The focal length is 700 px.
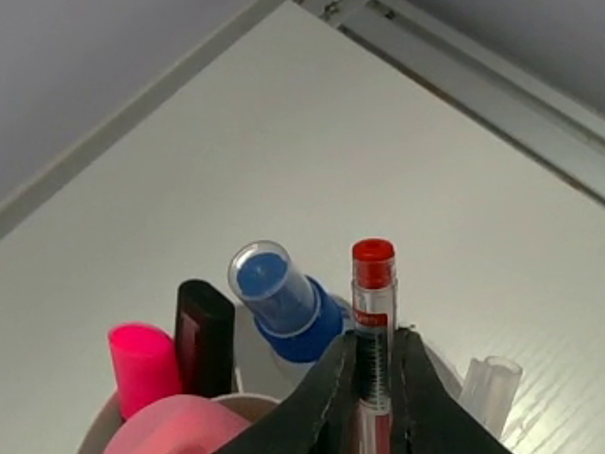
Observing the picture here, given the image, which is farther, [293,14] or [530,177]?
[293,14]

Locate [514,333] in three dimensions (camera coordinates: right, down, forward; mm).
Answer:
(98, 49, 308)

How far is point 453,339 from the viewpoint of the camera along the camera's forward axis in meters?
0.32

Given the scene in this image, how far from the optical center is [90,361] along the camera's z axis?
38.1 cm

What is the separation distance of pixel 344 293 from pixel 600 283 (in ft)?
0.41

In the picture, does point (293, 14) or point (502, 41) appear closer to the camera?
point (502, 41)

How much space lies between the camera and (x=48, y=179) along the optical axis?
0.48 metres

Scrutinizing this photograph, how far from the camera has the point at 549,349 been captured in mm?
298

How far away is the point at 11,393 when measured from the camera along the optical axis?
387mm

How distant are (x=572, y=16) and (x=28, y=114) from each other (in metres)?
0.33

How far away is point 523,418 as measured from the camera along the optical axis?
287 mm

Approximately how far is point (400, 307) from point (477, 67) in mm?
168

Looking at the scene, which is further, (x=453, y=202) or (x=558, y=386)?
(x=453, y=202)

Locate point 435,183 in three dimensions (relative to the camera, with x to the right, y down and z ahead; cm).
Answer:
(7.1, -2.3, 36.5)

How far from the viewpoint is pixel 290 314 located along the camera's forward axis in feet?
0.61

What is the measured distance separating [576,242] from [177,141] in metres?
0.25

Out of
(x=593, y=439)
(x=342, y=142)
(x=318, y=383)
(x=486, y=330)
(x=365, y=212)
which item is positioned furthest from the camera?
(x=342, y=142)

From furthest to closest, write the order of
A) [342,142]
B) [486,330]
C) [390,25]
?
[390,25] > [342,142] > [486,330]

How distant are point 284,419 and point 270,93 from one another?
0.36m

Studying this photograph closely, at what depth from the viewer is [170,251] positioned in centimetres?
40.2

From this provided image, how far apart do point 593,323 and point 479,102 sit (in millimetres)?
156

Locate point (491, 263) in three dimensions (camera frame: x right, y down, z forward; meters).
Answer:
(0.092, 0.018, 0.330)

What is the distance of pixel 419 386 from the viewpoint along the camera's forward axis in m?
0.10
